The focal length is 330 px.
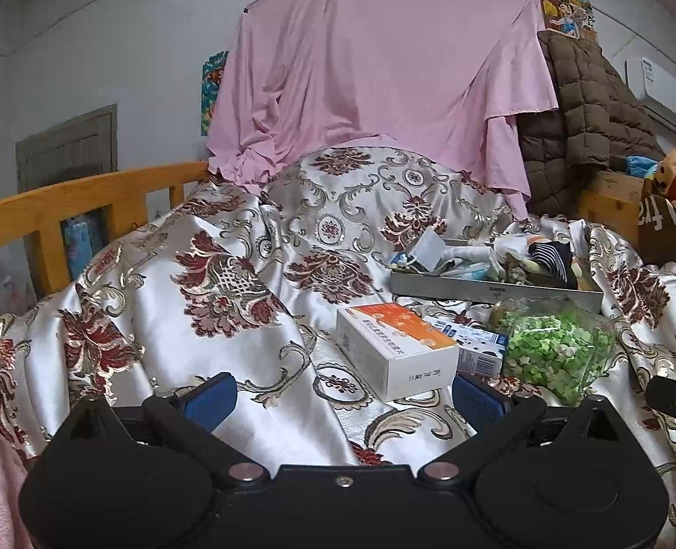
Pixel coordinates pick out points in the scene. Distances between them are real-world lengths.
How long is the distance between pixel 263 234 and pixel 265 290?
192 millimetres

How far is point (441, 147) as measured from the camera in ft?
3.75

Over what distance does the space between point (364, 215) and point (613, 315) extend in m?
0.55

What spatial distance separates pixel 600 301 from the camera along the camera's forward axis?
1.313 ft

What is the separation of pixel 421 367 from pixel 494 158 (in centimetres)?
84.4

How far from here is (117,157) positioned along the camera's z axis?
128.9 centimetres

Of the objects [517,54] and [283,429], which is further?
[517,54]

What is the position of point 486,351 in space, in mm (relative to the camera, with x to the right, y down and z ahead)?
(161, 82, 330)

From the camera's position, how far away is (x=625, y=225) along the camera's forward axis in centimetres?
58.2

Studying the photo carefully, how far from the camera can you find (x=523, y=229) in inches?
32.83

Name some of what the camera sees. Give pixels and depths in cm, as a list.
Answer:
- rigid white-and-orange carton [397, 345]: 29.1 cm

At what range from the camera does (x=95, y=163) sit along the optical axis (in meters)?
1.29

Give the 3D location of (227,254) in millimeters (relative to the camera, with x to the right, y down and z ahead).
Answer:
(-124, -23, 359)

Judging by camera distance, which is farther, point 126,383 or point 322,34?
point 322,34

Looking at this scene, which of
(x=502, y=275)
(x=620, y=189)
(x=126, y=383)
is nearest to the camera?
(x=126, y=383)

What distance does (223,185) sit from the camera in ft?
2.77

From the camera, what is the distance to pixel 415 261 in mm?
505

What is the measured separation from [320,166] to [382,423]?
30.06 inches
